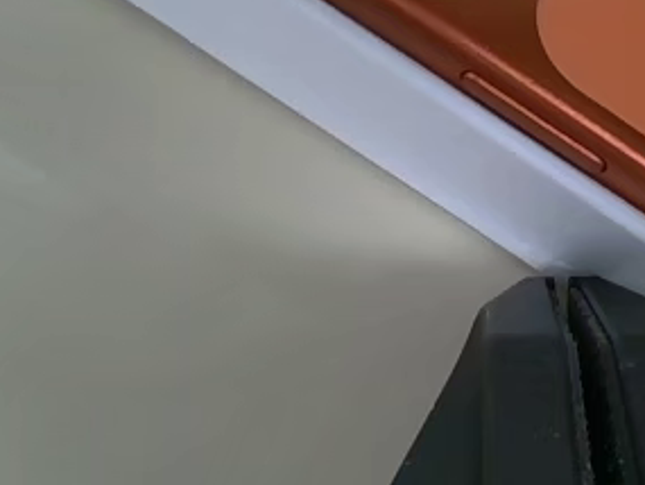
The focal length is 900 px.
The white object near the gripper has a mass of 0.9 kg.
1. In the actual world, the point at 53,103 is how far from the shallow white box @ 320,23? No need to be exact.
Roughly 30 millimetres in a straight line.
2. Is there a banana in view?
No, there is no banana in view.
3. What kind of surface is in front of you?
It is a plain, smooth, pale grey-beige surface.
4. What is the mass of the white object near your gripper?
0.9 kg
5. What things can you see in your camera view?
I can see a white box-like object, part of a shiny orange object with a slim raised bar on its side, and my dark gripper fingers.
